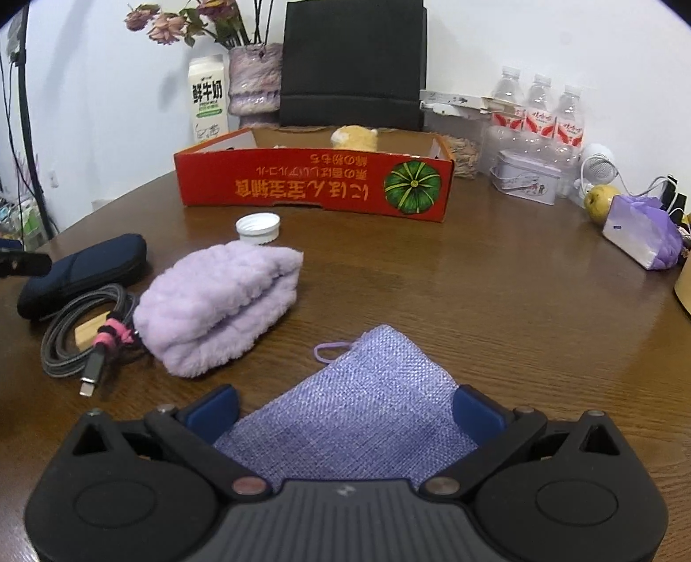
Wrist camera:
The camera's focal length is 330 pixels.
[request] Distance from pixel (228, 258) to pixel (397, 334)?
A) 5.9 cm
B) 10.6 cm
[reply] B)
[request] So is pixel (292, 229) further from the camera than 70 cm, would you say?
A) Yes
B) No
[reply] B)
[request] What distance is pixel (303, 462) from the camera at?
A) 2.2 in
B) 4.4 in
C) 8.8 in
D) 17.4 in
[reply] B)
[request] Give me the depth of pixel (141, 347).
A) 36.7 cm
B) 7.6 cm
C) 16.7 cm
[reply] C)
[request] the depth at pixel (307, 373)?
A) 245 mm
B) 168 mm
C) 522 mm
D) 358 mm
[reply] B)
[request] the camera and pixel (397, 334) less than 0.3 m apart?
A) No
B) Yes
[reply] B)
